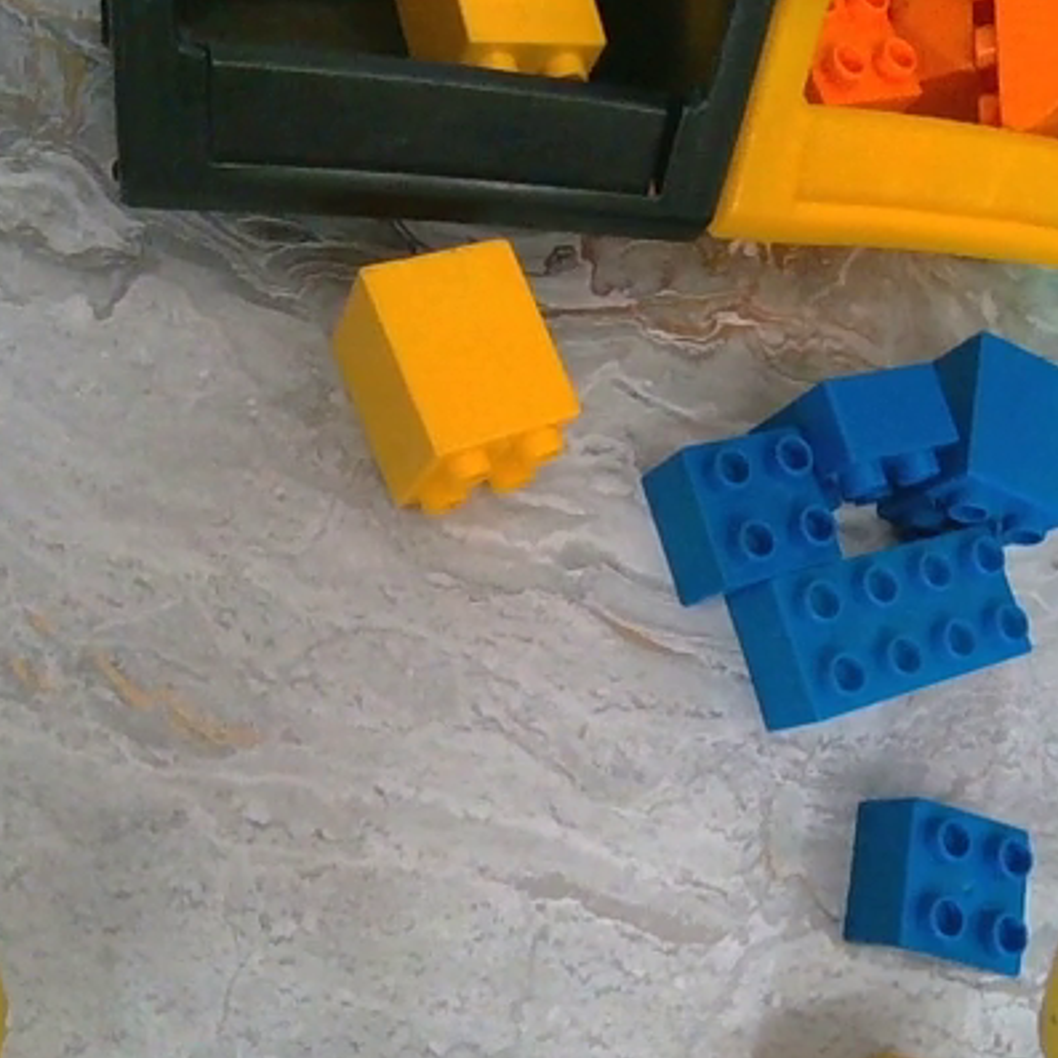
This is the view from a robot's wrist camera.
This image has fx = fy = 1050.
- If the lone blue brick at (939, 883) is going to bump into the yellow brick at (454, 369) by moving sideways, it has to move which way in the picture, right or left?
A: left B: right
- A
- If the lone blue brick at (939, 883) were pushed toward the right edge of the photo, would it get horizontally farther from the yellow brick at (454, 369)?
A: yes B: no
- A
